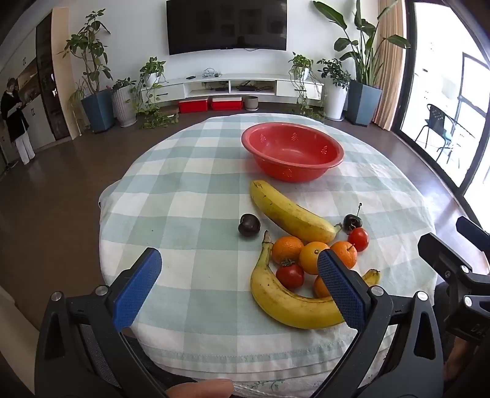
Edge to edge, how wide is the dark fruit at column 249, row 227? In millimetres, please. About 28 mm across.
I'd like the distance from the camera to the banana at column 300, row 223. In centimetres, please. About 22.9 cm from the camera.
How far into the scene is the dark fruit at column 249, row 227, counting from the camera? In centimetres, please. 24.6 cm from the camera.
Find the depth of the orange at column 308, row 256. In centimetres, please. Approximately 18.8 cm.
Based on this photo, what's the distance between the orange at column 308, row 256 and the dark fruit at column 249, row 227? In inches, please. Looks like 3.5 in.
